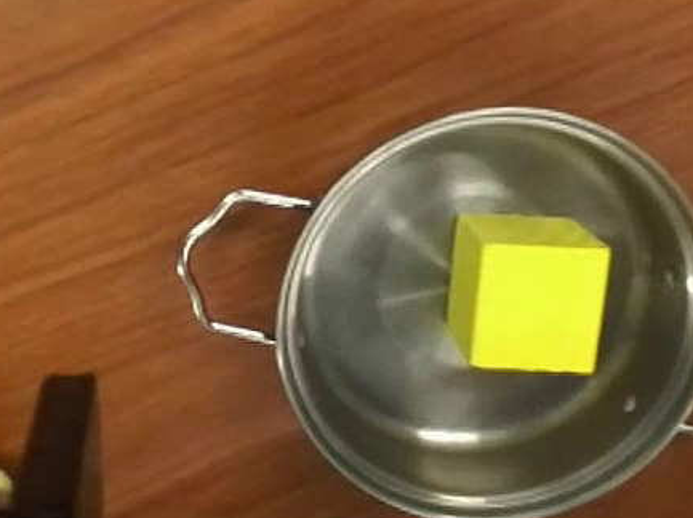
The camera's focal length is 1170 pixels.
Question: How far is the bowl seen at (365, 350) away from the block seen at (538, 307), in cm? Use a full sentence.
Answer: The direct distance between the bowl seen at (365, 350) and the block seen at (538, 307) works out to 5.0 cm.

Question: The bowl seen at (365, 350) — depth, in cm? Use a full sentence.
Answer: In camera coordinates, the bowl seen at (365, 350) has a depth of 30.7 cm.

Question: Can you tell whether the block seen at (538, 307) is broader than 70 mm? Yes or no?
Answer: no

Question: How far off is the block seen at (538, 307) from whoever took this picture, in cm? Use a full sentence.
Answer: The range from the camera to the block seen at (538, 307) is 27.5 cm.

